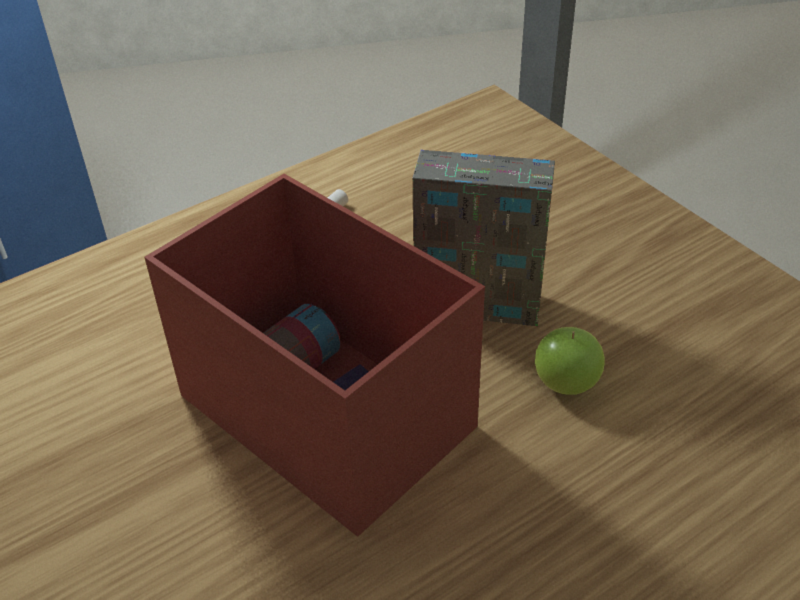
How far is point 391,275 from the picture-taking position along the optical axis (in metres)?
1.066

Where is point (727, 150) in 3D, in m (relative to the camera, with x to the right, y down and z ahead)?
(1.025, -0.468, 3.008)

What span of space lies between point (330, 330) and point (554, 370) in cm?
27.0

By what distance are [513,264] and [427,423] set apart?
261mm

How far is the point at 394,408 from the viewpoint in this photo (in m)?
0.944

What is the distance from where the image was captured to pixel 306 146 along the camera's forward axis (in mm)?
3076

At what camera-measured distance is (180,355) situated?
1095 millimetres

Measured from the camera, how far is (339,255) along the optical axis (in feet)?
3.675

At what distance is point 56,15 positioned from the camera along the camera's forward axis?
331.0 cm

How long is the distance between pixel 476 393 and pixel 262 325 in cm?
30.3

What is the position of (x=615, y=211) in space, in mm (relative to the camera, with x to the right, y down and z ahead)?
(316, -130, 1412)

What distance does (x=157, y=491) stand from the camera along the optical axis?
3.485 feet

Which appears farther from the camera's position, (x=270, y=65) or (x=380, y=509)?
(x=270, y=65)

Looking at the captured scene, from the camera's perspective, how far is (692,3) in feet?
12.068

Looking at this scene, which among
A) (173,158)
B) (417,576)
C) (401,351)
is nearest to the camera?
(401,351)

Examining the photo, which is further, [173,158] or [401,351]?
[173,158]

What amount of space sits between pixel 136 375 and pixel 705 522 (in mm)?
687
